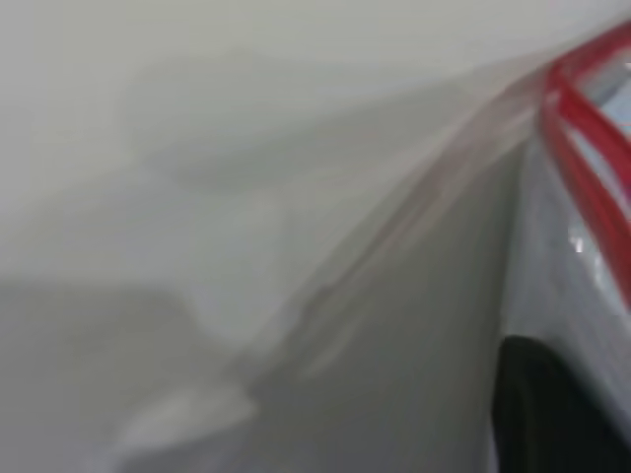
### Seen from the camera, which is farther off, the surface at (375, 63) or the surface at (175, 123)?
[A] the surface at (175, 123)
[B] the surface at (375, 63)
B

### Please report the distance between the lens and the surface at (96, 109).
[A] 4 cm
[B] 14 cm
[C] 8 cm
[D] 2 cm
B

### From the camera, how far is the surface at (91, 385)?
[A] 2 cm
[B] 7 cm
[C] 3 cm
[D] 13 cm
D

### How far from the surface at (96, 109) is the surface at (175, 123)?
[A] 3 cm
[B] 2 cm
B

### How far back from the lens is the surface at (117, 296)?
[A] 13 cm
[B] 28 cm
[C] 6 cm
A

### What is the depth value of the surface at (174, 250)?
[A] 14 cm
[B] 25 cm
A

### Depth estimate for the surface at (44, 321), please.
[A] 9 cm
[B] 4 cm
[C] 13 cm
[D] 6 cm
C

